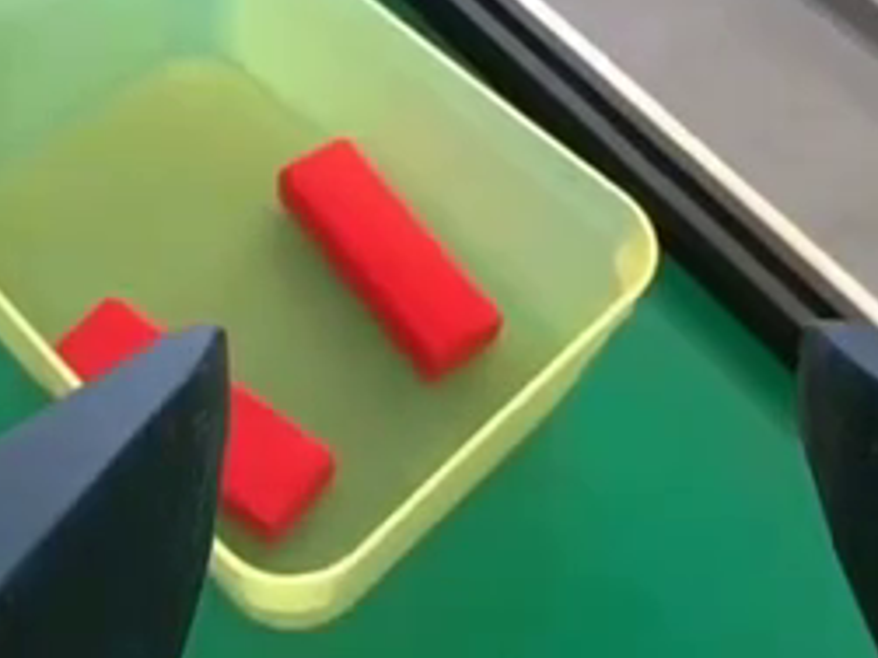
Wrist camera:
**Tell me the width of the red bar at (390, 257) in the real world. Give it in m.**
0.025 meters

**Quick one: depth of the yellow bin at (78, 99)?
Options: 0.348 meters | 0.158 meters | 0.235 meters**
0.348 meters

